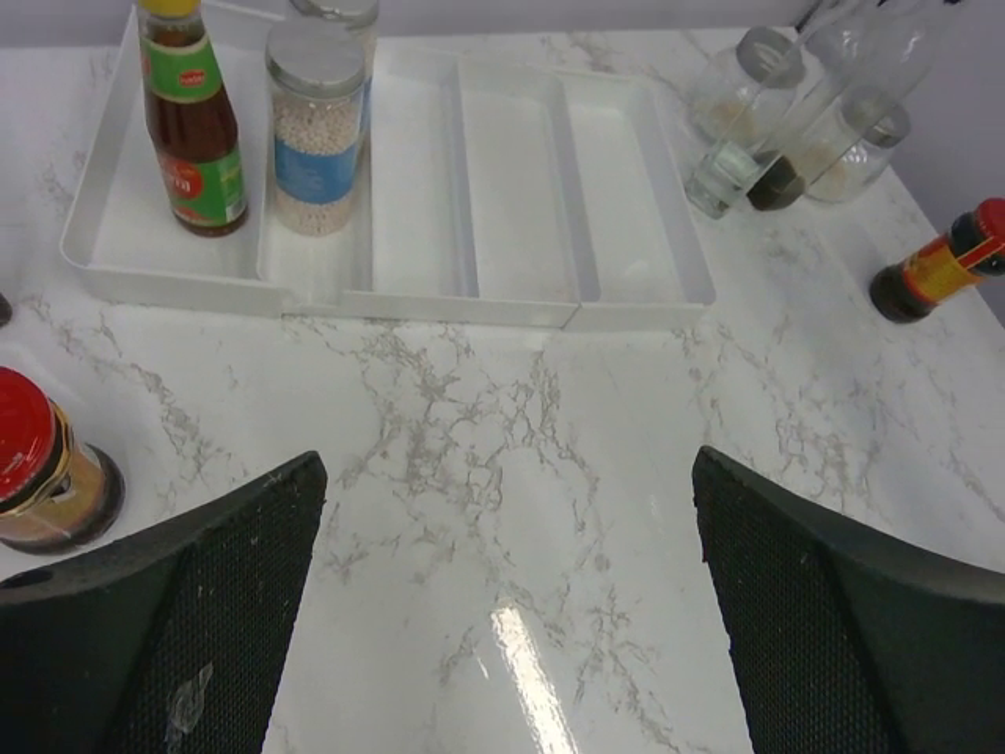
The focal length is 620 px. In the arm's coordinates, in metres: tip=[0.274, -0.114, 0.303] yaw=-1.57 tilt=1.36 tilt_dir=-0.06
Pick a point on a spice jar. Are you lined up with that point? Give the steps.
Spice jar: at (316, 62)
Going straight down, the gripper lands at: (391, 602)
Gap right in the image ≈ -0.084 m
Gap up in the image ≈ 0.282 m
Image right, in the arm's axes = (cos(yaw), sin(yaw)) = (cos(-1.57), sin(-1.57)) = (0.001, -1.000)
Image up, in the arm's axes = (-sin(yaw), cos(yaw)) = (1.000, 0.001)
Move = gap right × image right + gap up × image up = -0.084 × (0.001, -1.000) + 0.282 × (1.000, 0.001) = (0.282, 0.084) m
Target = tip + move = (0.274, -0.114) + (0.282, 0.084) = (0.556, -0.030) m
Distance to move = √(0.282² + 0.084²) = 0.294 m
Lined up (within 0.02 m)? 0.294 ≥ 0.02, so no
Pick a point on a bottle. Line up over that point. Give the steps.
Bottle: at (190, 113)
Going straight down, the gripper lands at: (391, 602)
Gap right in the image ≈ -0.153 m
Gap up in the image ≈ 0.255 m
Image right, in the arm's axes = (cos(yaw), sin(yaw)) = (cos(-1.57), sin(-1.57)) = (0.001, -1.000)
Image up, in the arm's axes = (-sin(yaw), cos(yaw)) = (1.000, 0.001)
Move = gap right × image right + gap up × image up = -0.153 × (0.001, -1.000) + 0.255 × (1.000, 0.001) = (0.255, 0.153) m
Target = tip + move = (0.274, -0.114) + (0.255, 0.153) = (0.529, 0.039) m
Distance to move = √(0.255² + 0.153²) = 0.297 m
Lined up before moving (within 0.02 m)? 0.297 ≥ 0.02, so no
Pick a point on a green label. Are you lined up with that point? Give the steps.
Green label: at (204, 189)
Going straight down, the gripper lands at: (391, 602)
Gap right in the image ≈ -0.154 m
Gap up in the image ≈ 0.253 m
Image right, in the arm's axes = (cos(yaw), sin(yaw)) = (cos(-1.57), sin(-1.57)) = (0.001, -1.000)
Image up, in the arm's axes = (-sin(yaw), cos(yaw)) = (1.000, 0.001)
Move = gap right × image right + gap up × image up = -0.154 × (0.001, -1.000) + 0.253 × (1.000, 0.001) = (0.253, 0.154) m
Target = tip + move = (0.274, -0.114) + (0.253, 0.154) = (0.527, 0.040) m
Distance to move = √(0.253² + 0.154²) = 0.296 m
Lined up (within 0.02 m)? 0.296 ≥ 0.02, so no
